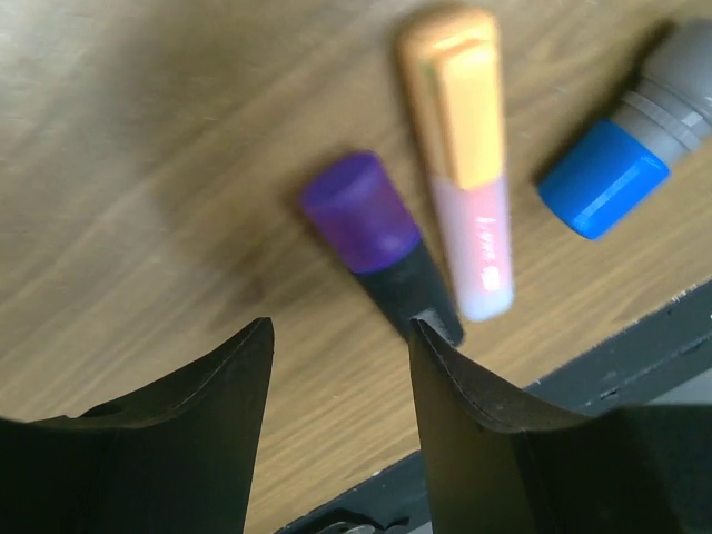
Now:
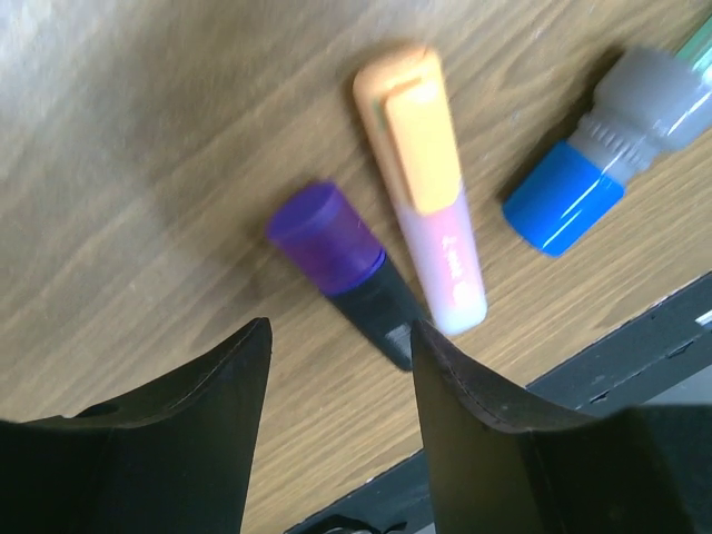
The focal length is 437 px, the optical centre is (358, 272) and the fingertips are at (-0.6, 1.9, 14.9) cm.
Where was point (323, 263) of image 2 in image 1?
[354, 240]
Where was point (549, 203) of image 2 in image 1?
[589, 182]
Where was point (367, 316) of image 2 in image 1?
[393, 298]
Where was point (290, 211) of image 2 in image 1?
[327, 182]
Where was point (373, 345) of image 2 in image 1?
[395, 330]
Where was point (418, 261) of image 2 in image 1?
[451, 242]
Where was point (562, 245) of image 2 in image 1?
[599, 227]
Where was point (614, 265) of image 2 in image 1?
[639, 256]
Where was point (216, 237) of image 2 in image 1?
[246, 207]
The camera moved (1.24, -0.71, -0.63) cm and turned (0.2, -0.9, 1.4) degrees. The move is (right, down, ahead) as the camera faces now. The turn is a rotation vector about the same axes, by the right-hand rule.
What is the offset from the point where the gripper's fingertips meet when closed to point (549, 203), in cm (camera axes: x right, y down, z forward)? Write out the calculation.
Match in image 1: (589, 182)
Lens distortion: small
Corrected for the turn = (589, 182) rotated by (-0.2, 0.9, -1.4) degrees = (595, 177)
Disparity in x = 595 − 549 = 46 px
Pixels from centre = 595 − 358 = 237 px
Depth = (focal length × move right − pixels from centre × move ahead) ÷ disparity = (437 × 1.24 − 237 × (-0.63)) ÷ 46 = (541.88 − (-149.31)) ÷ 46 = 691.19 ÷ 46 = 15.0 cm
Right of the camera = (x − centre x) × depth ÷ focal length = (549 − 358) × 15.0 ÷ 437 = 6.6 cm
Down from the camera = (y − centre y) × depth ÷ focal length = (203 − 272) × 15.0 ÷ 437 = -2.4 cm
From the fingertips = (right, down, depth) − fingertips = (6.6, -2.4, 15.0) − (-0.6, 1.9, 14.9) = (7.2, -4.3, 0.1) cm
Between the fingers? no
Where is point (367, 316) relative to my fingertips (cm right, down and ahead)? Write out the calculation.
Match in image 1: (393, 298)
Lens distortion: small
Corrected for the turn = (393, 298) rotated by (-0.2, 0.9, -1.4) degrees = (401, 299)
Disparity in x = 401 − 367 = 34 px
Pixels from centre = 401 − 358 = 43 px
Depth = (focal length × move right − pixels from centre × move ahead) ÷ disparity = (437 × 1.24 − 43 × (-0.63)) ÷ 34 = (541.88 − (-27.09)) ÷ 34 = 568.97 ÷ 34 = 16.7 cm
Right of the camera = (x − centre x) × depth ÷ focal length = (367 − 358) × 16.7 ÷ 437 = 0.3 cm
Down from the camera = (y − centre y) × depth ÷ focal length = (316 − 272) × 16.7 ÷ 437 = 1.7 cm
From the fingertips = (right, down, depth) − fingertips = (0.3, 1.7, 16.7) − (-0.6, 1.9, 14.9) = (0.9, -0.2, 1.8) cm
Between the fingers? maybe
